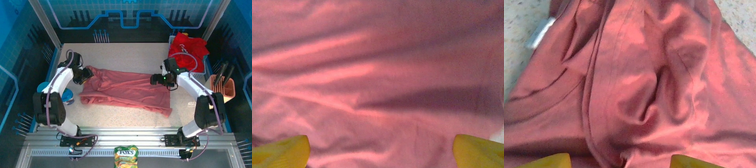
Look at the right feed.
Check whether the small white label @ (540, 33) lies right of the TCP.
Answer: no
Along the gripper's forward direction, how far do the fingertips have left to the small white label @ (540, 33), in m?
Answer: 0.090 m
